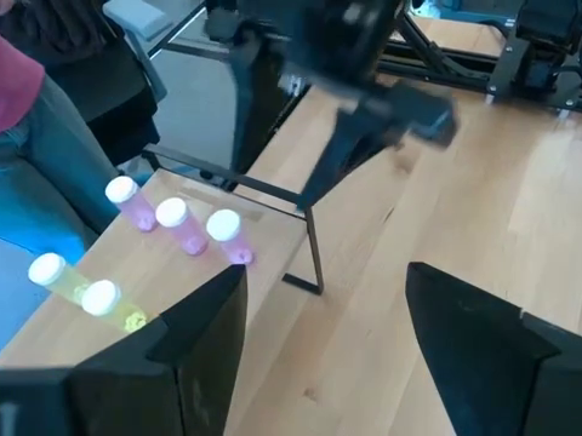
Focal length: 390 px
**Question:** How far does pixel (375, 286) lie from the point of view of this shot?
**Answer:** 0.49 m

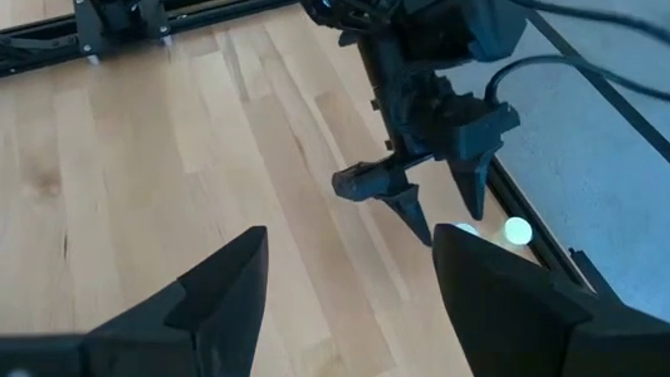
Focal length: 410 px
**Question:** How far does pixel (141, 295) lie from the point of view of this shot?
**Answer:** 0.42 m

